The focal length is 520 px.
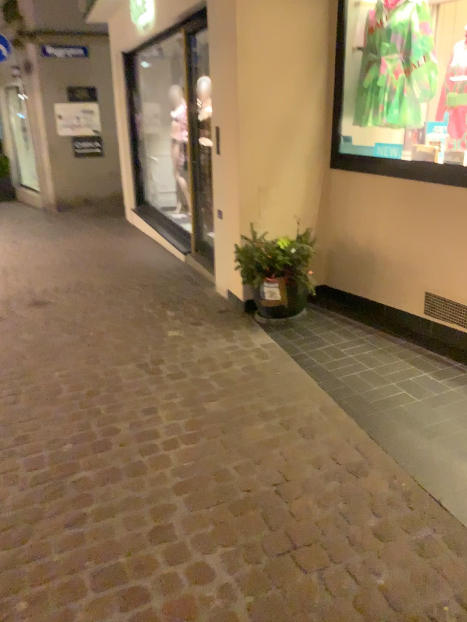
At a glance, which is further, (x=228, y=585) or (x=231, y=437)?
(x=231, y=437)

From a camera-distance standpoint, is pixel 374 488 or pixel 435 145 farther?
pixel 435 145

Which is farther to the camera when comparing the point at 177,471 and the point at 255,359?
the point at 255,359

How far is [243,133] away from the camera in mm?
3555

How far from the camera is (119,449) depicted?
7.52ft

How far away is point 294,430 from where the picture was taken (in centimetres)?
236

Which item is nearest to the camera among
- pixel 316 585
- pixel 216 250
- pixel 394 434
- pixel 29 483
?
pixel 316 585

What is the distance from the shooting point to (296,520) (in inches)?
71.0

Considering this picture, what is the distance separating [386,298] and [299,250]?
0.67 meters

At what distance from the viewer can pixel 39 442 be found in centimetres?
238

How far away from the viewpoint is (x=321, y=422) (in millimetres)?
2398

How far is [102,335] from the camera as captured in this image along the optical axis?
3.65 m

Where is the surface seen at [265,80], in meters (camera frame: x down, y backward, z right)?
(-1.51, -3.48, 0.22)

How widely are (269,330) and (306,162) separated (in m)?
1.25

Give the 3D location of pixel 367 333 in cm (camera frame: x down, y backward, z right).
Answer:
(18, -334, 87)

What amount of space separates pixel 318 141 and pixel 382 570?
2934mm

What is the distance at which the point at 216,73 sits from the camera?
11.3ft

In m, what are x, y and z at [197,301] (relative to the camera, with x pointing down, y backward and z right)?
(-0.02, -4.29, -0.29)

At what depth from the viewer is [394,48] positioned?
10.8 feet

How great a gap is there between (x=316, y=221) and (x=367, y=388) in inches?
65.9

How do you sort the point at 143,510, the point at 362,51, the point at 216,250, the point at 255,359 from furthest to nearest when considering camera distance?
the point at 216,250, the point at 362,51, the point at 255,359, the point at 143,510

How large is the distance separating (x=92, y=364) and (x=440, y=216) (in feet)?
7.31

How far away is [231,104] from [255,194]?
0.63 meters
